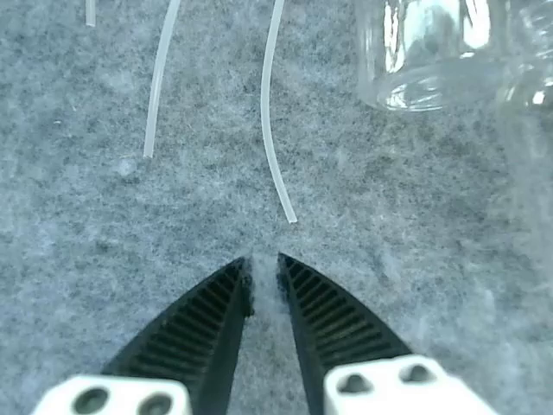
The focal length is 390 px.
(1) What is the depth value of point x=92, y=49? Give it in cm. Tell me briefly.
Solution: Depth: 14.4 centimeters.
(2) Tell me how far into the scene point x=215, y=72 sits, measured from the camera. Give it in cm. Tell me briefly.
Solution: It's roughly 14.0 centimeters from the lens.
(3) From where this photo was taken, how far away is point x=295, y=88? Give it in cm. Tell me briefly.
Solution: It's roughly 13.8 centimeters from the lens.
